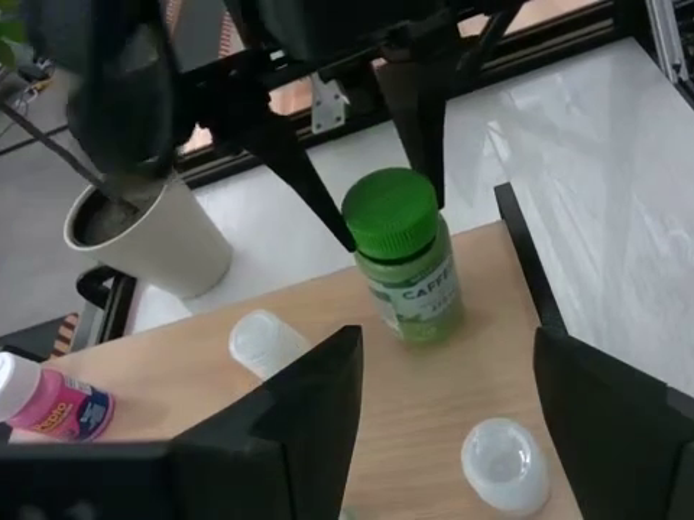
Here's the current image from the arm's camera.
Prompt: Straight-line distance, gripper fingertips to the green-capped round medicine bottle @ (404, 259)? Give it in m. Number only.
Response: 0.110

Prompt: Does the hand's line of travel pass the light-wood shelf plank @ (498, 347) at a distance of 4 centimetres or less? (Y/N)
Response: N.

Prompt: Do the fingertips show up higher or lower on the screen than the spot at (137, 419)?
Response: Higher.

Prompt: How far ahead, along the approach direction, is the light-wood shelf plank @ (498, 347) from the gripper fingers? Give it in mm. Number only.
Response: 152

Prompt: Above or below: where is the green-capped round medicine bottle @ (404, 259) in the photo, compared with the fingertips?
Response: Above.

